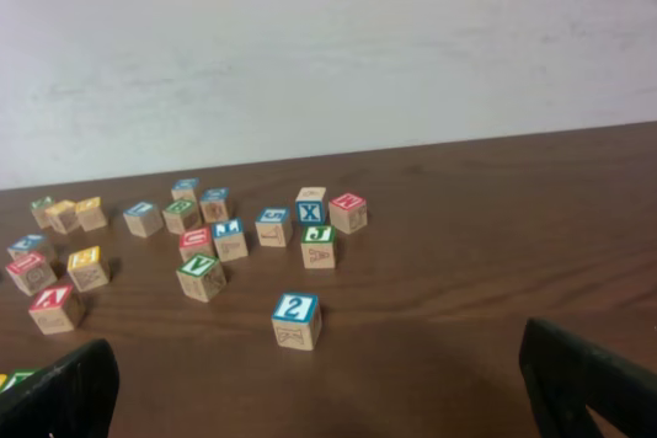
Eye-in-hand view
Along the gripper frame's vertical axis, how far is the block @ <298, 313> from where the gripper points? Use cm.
down by 11.6 cm
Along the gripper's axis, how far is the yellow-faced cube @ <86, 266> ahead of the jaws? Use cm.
around 26.5 cm
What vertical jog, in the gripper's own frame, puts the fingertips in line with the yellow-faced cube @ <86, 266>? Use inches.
down by 5.3 in
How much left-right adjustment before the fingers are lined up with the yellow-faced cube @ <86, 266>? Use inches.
left by 8.6 in
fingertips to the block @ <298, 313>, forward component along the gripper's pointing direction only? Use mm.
around 170 mm
